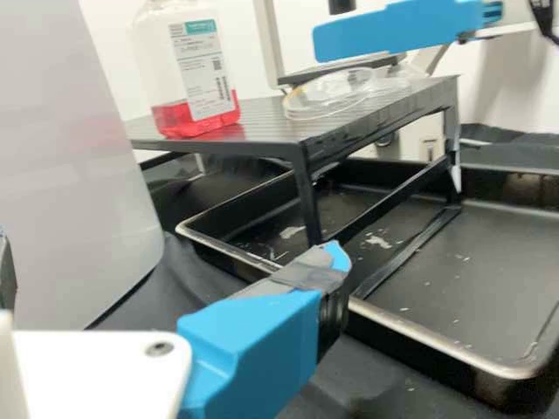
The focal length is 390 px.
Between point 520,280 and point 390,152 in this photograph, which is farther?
point 390,152

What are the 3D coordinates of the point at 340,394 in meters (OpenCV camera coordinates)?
(0.040, 0.116, 0.250)

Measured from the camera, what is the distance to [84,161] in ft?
1.222

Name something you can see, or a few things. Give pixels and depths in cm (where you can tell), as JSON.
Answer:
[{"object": "black slatted raised platform", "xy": [263, 120]}, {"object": "dark metal tray", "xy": [488, 261], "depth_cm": 34.7}]

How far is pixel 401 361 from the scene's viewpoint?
0.848 ft

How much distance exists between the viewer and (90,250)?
1.247 feet

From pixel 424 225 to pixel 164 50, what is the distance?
0.319 m

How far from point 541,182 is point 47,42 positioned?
47.5 cm

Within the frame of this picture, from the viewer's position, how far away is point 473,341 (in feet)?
0.888

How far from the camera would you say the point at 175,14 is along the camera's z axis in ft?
1.162

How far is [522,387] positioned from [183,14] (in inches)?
14.65

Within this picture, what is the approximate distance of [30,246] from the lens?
1.066 ft

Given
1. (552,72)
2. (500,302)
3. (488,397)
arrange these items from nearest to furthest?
(488,397)
(500,302)
(552,72)

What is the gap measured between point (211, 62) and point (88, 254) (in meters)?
0.220

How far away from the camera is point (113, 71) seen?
3.416 feet

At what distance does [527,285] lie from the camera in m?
0.310

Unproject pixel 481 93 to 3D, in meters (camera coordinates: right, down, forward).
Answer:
(0.364, -0.209, 0.705)

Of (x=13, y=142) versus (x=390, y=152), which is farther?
(x=390, y=152)
